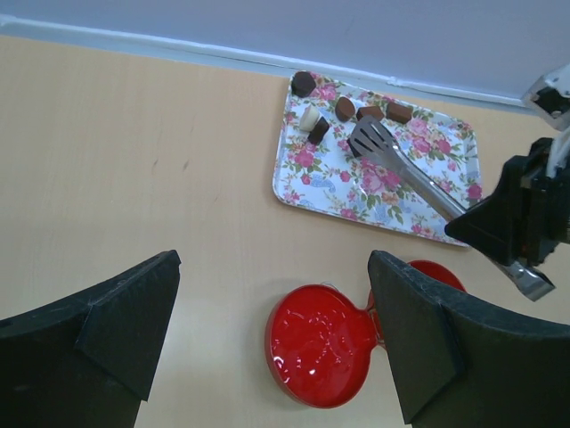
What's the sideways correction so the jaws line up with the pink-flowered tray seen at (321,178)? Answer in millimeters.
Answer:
50 mm right
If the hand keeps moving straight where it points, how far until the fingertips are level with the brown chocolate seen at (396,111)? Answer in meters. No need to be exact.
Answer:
0.35 m
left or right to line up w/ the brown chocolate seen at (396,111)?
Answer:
right
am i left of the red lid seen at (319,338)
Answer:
yes
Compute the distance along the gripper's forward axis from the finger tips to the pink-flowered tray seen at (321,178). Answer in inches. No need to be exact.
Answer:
9 in
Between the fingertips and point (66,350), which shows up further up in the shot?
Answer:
the fingertips
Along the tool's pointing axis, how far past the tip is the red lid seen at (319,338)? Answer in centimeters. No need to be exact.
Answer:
4 cm
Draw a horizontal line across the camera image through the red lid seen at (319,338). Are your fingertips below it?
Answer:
no
